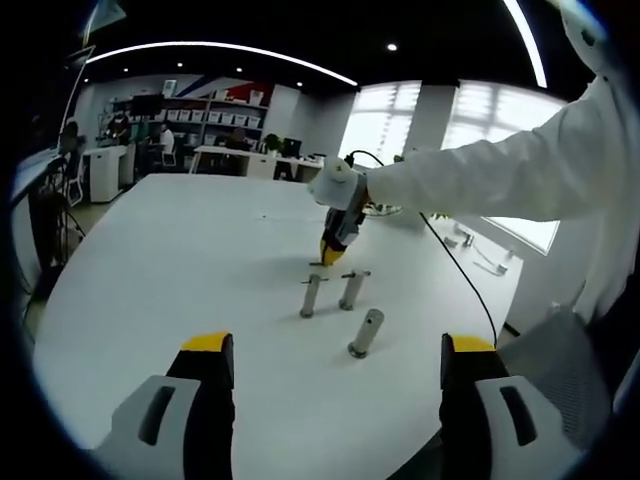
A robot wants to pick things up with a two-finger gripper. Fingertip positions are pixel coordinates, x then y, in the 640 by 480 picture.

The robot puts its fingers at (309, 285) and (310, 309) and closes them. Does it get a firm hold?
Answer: Yes

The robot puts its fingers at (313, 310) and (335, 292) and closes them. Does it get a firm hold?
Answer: No

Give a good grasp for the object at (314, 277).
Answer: [[297, 287], [323, 306]]

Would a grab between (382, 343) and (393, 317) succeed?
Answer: No

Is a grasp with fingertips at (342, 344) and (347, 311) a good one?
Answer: No

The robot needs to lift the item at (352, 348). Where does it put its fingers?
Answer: [[349, 331], [382, 333]]

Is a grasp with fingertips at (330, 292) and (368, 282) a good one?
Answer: Yes

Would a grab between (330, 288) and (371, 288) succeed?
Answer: Yes

